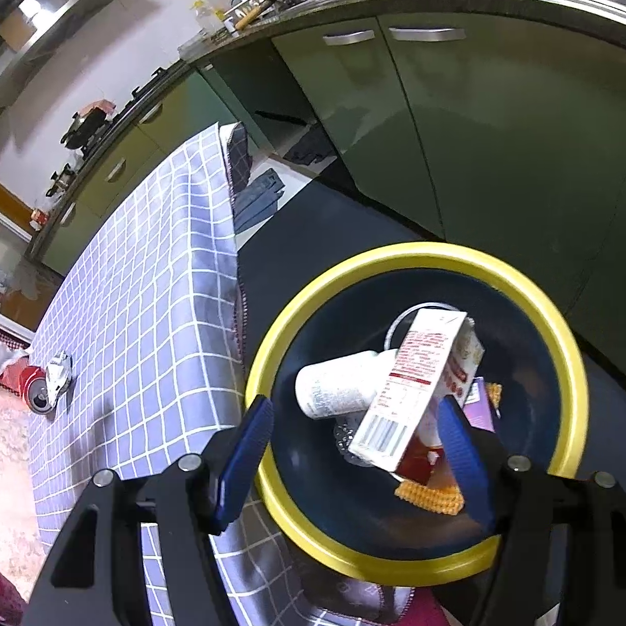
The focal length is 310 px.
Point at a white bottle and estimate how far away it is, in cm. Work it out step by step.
Location: (341, 386)
Endpoints: (342, 357), (356, 411)
Apparent size = √((356 − 342)² + (411 − 357)²) = 56 px
Actual size ≈ 4.2 cm
Depth = focal length × actual size / apparent size = 310 × 4.2 / 56 = 23.2 cm
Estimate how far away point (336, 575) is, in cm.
20.6
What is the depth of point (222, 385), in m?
0.21
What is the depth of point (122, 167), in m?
1.08
